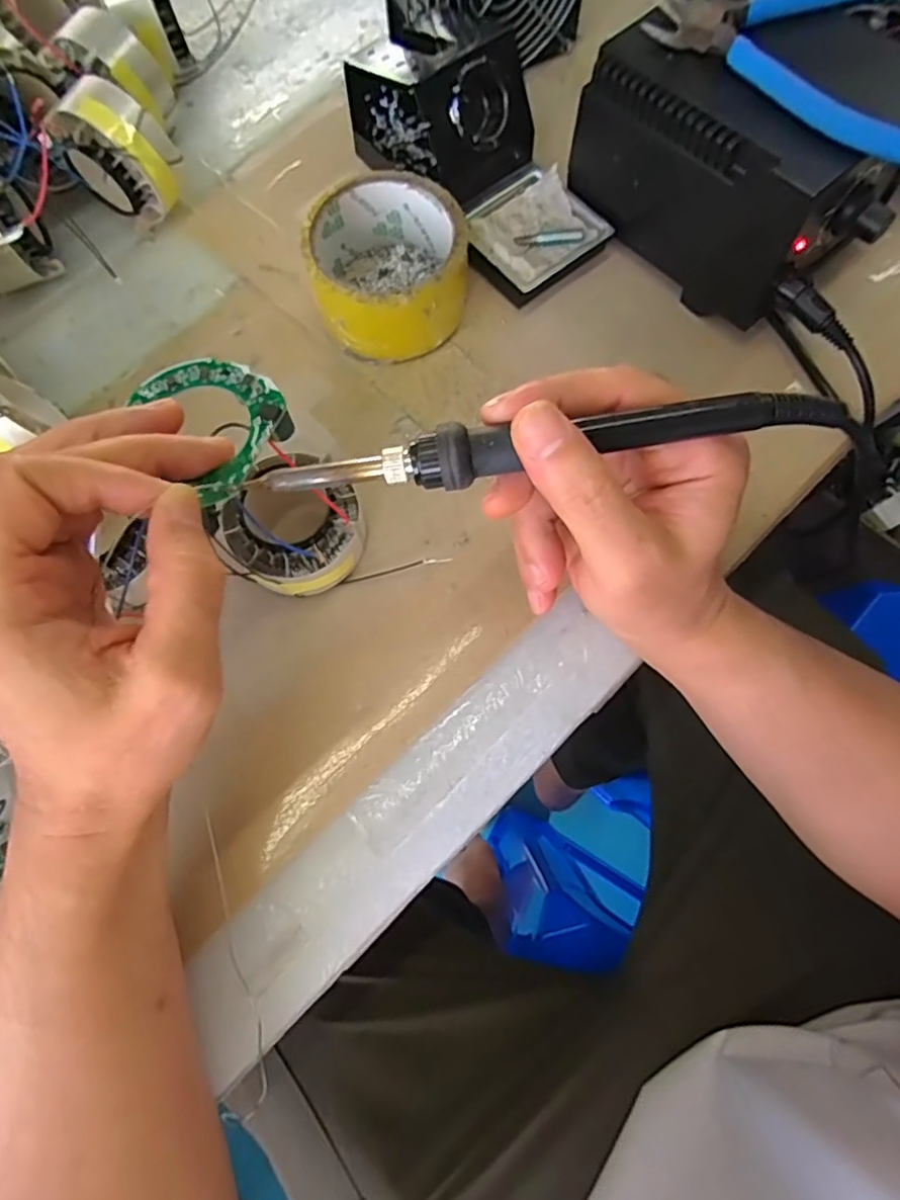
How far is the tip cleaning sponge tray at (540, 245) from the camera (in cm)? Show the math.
Endpoints: (482, 275), (578, 199)
Actual span ~ 7.2 cm
Span in the image = sqrt((578 - 482)**2 + (275 - 199)**2) = 122 px
Focal length ~ 610 px
Distance = focal length * actual span / span in the image = 610 * 7.2 / 122 = 36.0 cm
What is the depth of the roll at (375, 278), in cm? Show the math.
Endpoints: (385, 172), (385, 363)
Actual span ~ 10.6 cm
Span in the image = 363 - 172 = 191 px
Distance = focal length * actual span / span in the image = 610 * 10.6 / 191 = 33.9 cm
